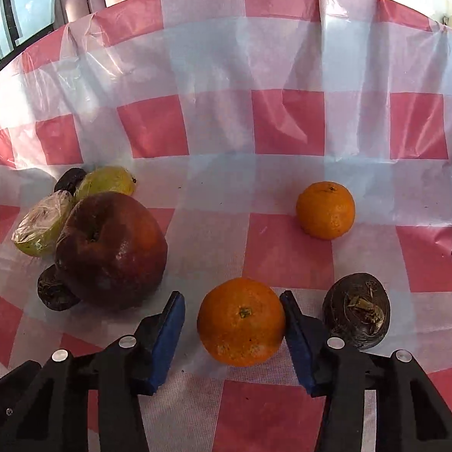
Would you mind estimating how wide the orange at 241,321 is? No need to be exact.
around 39 millimeters
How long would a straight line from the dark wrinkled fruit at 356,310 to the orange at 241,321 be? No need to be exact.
around 57 millimeters
